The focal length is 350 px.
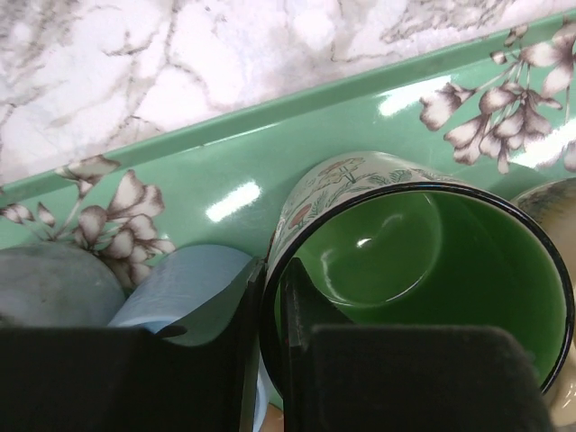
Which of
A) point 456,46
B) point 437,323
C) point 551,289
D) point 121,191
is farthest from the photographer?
point 121,191

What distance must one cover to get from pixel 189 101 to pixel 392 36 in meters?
0.130

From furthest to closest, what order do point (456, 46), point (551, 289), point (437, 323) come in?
point (456, 46), point (437, 323), point (551, 289)

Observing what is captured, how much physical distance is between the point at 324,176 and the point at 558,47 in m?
0.170

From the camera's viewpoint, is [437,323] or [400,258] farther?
[400,258]

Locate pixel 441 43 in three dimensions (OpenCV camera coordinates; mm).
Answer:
(92, -104, 211)

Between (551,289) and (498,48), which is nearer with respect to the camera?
(551,289)

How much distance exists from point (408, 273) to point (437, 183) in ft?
0.361

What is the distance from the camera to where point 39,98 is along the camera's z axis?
0.226m

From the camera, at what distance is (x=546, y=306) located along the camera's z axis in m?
0.118

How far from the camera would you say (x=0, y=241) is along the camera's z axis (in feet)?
0.807

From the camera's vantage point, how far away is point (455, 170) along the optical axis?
8.80 inches

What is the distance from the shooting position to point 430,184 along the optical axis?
10.2 centimetres

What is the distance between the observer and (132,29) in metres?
0.215

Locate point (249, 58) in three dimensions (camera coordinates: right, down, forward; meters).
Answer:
(-0.024, -0.096, 0.217)

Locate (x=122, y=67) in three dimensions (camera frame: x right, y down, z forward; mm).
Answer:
(-103, -93, 220)

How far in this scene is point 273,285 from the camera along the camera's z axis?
4.53 inches

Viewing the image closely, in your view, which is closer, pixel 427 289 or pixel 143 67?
pixel 427 289

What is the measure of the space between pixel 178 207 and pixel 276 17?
5.23 inches

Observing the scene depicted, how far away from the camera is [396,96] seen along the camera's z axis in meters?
0.215

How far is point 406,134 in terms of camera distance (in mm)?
219

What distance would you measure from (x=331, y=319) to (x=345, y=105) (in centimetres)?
16.6

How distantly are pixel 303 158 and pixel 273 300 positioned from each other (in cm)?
12.6
